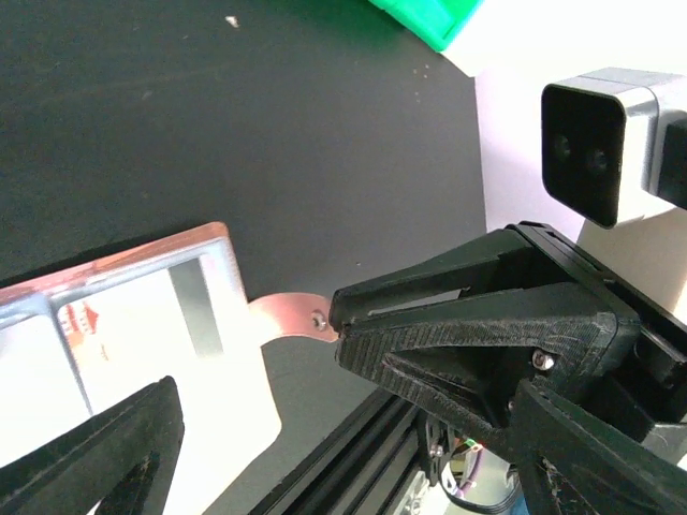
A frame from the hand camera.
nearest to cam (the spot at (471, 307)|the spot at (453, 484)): The spot at (471, 307).
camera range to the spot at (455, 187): 49.9 cm.
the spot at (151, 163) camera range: 15.5 cm.
